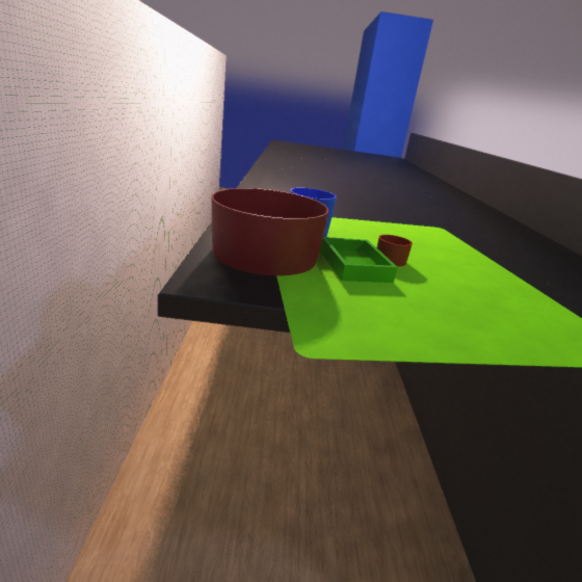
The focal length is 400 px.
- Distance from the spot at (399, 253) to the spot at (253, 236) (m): 0.234 meters
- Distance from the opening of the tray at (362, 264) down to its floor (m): 0.017 meters
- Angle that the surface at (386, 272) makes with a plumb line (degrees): 1 deg
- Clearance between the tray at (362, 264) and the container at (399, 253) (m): 0.008 meters
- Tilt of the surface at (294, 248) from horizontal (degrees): 86 deg
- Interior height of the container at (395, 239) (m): 0.026 meters
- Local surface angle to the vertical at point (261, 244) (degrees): 4 deg
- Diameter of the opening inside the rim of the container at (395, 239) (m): 0.046 meters
